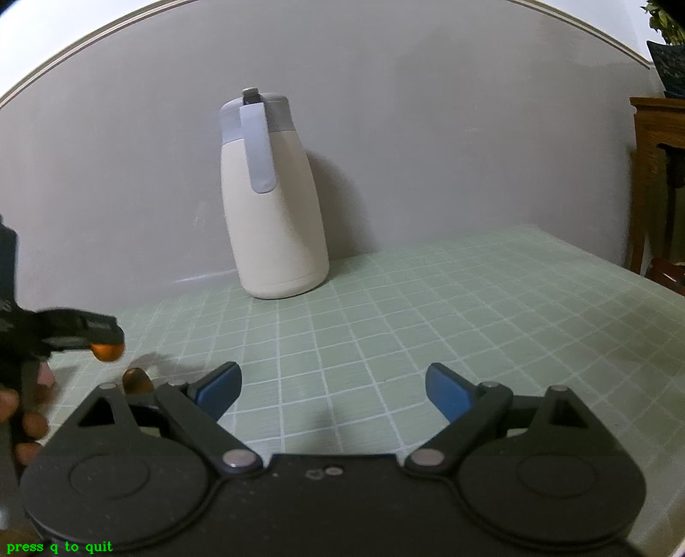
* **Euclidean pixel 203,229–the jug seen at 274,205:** 19.7 cm
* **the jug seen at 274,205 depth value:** 36.8 cm
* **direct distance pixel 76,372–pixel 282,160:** 37.9 cm
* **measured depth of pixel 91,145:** 40.6 cm
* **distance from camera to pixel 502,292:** 33.8 cm
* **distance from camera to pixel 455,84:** 45.9 cm
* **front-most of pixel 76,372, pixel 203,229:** Pixel 76,372
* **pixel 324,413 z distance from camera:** 22.0 cm
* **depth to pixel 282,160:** 35.7 cm
